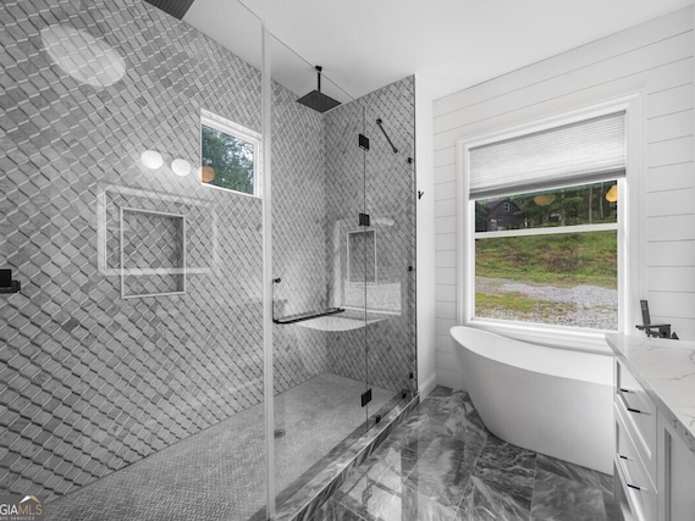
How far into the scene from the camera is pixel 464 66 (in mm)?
2444

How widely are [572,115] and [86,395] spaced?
339 centimetres

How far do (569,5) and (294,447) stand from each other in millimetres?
3182

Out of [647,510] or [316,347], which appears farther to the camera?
[316,347]

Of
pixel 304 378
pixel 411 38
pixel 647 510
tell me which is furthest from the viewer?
pixel 411 38

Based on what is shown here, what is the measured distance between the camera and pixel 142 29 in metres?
1.24

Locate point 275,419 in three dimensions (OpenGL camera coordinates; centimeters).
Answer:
(-37, -83, -157)

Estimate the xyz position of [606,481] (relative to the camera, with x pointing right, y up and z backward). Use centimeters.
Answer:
(142, -121, -159)

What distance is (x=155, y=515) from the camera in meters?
1.23

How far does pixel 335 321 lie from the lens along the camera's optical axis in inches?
78.7

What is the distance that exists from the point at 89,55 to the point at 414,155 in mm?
2146

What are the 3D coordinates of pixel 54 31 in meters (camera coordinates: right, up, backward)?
(-1.00, 0.79, -1.06)

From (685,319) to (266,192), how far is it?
2723mm

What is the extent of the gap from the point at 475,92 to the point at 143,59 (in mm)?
2590

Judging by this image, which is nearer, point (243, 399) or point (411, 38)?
point (243, 399)

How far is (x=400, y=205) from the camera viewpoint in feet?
8.43

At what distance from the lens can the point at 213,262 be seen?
1428 mm

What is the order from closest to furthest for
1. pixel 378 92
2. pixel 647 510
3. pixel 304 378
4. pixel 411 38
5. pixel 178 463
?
pixel 647 510
pixel 178 463
pixel 304 378
pixel 411 38
pixel 378 92

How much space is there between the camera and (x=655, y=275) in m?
1.95

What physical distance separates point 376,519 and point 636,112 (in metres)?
2.99

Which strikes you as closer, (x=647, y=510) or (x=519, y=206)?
(x=647, y=510)

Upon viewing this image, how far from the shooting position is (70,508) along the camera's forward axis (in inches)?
44.4

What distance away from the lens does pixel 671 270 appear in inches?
74.8
